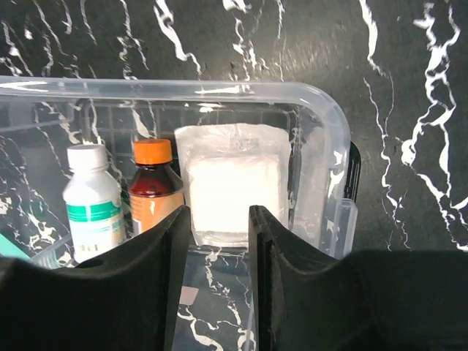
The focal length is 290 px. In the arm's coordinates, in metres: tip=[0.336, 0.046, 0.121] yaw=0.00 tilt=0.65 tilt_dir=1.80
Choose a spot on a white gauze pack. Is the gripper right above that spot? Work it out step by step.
White gauze pack: pixel (232, 182)
Where the gripper would land: (237, 177)
Gap right in the image ≈ -0.004 m
Gap up in the image ≈ -0.005 m
Image right, in the arm's axes = (cos(yaw), sin(yaw)) = (cos(0.00), sin(0.00)) = (1.000, 0.000)
Image up, in the arm's axes = (-sin(yaw), cos(yaw)) = (0.000, 1.000)
Move = gap right · image right + gap up · image up = -0.004 · (1.000, 0.000) + (-0.005) · (0.000, 1.000) = (-0.004, -0.005) m
New position = tip + move = (0.336, 0.046) + (-0.004, -0.005) = (0.332, 0.041) m
Length of the move = √((-0.004)² + (-0.005)²) = 0.006 m
Lined up (within 0.02 m)? 0.006 < 0.02, so yes
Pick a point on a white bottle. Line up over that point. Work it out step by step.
White bottle: pixel (93, 200)
Where the gripper would land: (237, 177)
Gap right in the image ≈ -0.116 m
Gap up in the image ≈ -0.022 m
Image right, in the arm's axes = (cos(yaw), sin(yaw)) = (cos(0.00), sin(0.00)) = (1.000, 0.000)
Image up, in the arm's axes = (-sin(yaw), cos(yaw)) = (0.000, 1.000)
Move = gap right · image right + gap up · image up = -0.116 · (1.000, 0.000) + (-0.022) · (0.000, 1.000) = (-0.116, -0.022) m
New position = tip + move = (0.336, 0.046) + (-0.116, -0.022) = (0.220, 0.024) m
Length of the move = √((-0.116)² + (-0.022)²) = 0.118 m
Lined up already (within 0.02 m)? 0.118 ≥ 0.02, so no
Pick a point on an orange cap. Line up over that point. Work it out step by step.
Orange cap: pixel (153, 152)
Where the gripper would land: (237, 177)
Gap right in the image ≈ -0.065 m
Gap up in the image ≈ 0.017 m
Image right, in the arm's axes = (cos(yaw), sin(yaw)) = (cos(0.00), sin(0.00)) = (1.000, 0.000)
Image up, in the arm's axes = (-sin(yaw), cos(yaw)) = (0.000, 1.000)
Move = gap right · image right + gap up · image up = -0.065 · (1.000, 0.000) + 0.017 · (0.000, 1.000) = (-0.065, 0.017) m
New position = tip + move = (0.336, 0.046) + (-0.065, 0.017) = (0.271, 0.063) m
Length of the move = √((-0.065)² + 0.017²) = 0.067 m
Lined up already (within 0.02 m)? 0.067 ≥ 0.02, so no
